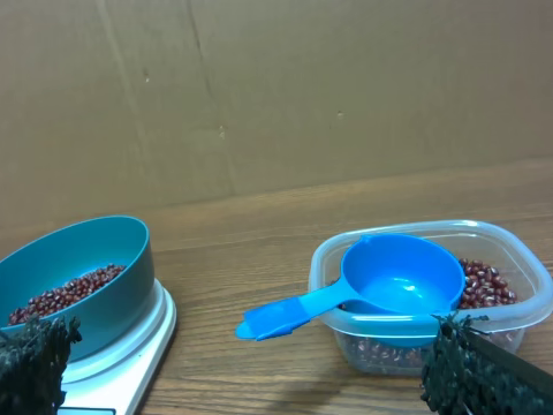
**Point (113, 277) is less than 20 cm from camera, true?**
No

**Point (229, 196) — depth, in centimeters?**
Approx. 65.8 cm

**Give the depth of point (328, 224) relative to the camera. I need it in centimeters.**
Approx. 51.3 cm

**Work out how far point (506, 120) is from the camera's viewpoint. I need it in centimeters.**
Approx. 55.4 cm

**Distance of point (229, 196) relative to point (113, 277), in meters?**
Approx. 0.301 m

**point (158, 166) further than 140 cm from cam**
No

